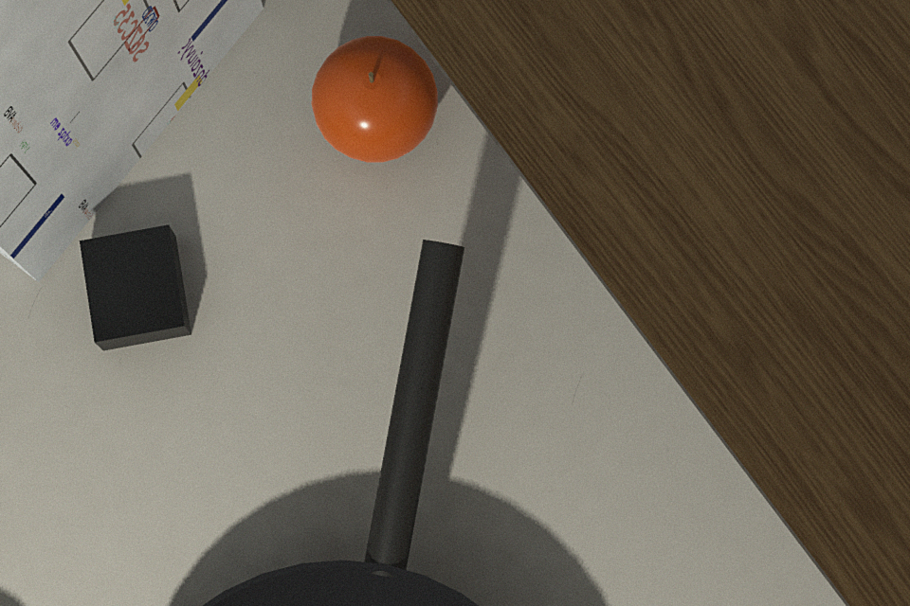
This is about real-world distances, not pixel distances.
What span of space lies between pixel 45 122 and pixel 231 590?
25.1cm

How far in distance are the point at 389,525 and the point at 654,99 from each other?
1.01 meters

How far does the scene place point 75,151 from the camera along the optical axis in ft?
3.01

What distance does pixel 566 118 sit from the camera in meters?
1.84

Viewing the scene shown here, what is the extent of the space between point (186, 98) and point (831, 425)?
0.95 meters

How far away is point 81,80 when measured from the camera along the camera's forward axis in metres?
0.87

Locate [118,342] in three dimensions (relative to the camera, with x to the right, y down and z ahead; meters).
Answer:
(-0.180, 0.021, 0.974)

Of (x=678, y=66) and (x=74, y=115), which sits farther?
(x=678, y=66)

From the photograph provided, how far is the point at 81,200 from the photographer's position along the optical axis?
97.2 cm

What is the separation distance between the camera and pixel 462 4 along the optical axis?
186.6 centimetres

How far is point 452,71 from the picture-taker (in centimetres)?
185.1

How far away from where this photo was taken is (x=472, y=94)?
1.85m

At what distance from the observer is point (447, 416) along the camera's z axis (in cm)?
97.9

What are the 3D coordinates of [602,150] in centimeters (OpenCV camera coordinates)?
(14.9, -15.5, 183.3)

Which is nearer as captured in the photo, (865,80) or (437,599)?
(437,599)

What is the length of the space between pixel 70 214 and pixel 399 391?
20.5 centimetres

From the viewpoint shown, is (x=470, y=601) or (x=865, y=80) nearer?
(x=470, y=601)
